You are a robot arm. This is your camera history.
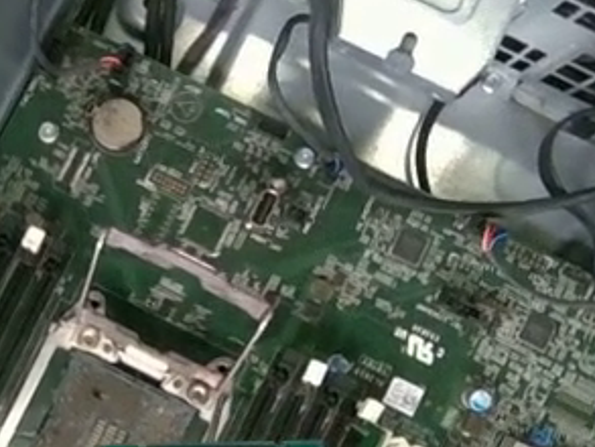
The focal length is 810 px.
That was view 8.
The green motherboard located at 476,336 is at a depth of 13 inches.
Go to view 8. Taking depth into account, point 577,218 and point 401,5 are 5 inches apart.
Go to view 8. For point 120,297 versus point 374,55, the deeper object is point 120,297.
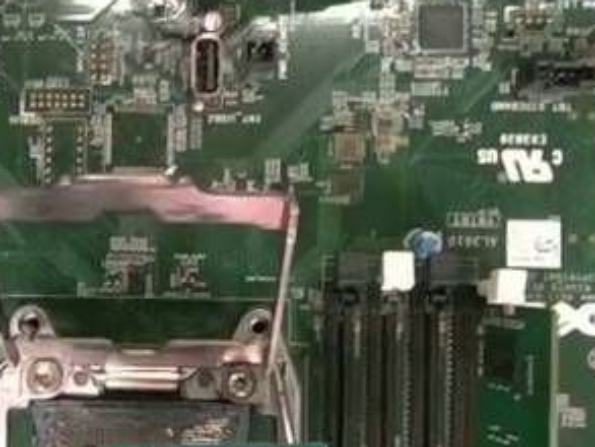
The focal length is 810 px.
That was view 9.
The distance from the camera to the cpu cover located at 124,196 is 8 inches.
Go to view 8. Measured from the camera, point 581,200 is 12 inches away.
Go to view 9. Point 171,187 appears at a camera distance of 8 inches.
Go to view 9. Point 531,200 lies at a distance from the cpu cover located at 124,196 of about 4 inches.
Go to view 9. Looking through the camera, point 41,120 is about 8 inches away.
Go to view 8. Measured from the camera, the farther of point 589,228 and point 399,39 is point 589,228.
